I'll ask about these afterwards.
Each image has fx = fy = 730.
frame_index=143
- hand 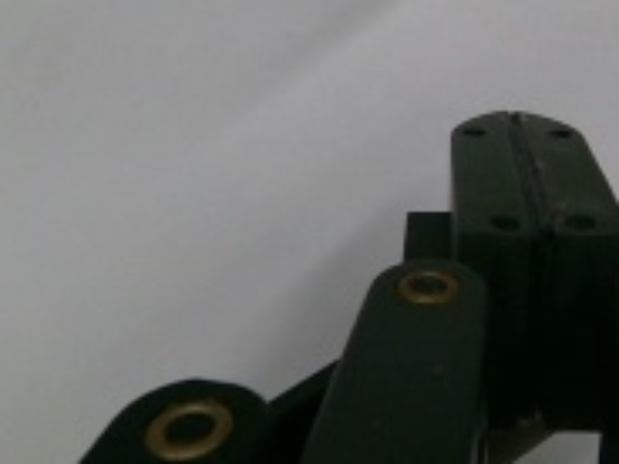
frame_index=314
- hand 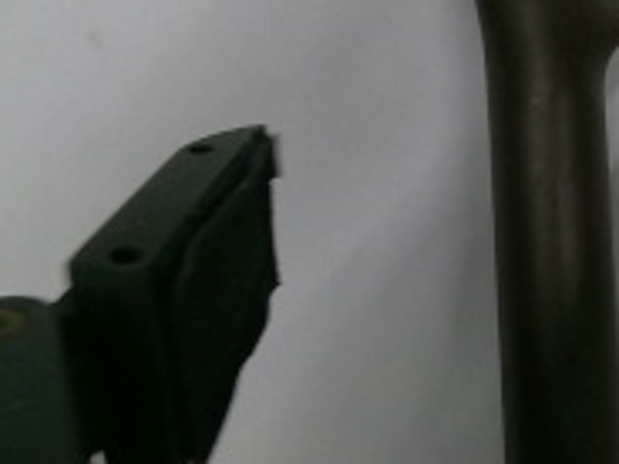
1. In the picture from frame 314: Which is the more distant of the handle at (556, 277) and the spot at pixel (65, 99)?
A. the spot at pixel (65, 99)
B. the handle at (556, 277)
A.
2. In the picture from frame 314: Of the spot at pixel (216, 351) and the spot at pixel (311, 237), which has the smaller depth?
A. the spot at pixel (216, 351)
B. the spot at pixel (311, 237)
A.
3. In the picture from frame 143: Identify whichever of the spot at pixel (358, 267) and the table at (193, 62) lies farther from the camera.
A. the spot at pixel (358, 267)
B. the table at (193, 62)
B.
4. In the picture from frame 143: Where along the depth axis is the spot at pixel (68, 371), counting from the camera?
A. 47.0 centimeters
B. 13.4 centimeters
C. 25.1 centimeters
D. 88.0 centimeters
B.
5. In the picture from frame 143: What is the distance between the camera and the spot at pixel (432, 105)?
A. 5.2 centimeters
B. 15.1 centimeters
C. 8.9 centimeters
B.
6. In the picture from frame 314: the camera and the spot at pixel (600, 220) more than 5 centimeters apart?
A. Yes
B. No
A.
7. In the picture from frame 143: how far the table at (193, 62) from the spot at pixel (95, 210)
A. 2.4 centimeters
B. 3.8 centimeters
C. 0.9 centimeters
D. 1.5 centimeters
B.
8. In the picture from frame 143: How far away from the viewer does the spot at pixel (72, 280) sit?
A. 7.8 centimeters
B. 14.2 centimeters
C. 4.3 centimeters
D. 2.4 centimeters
B.
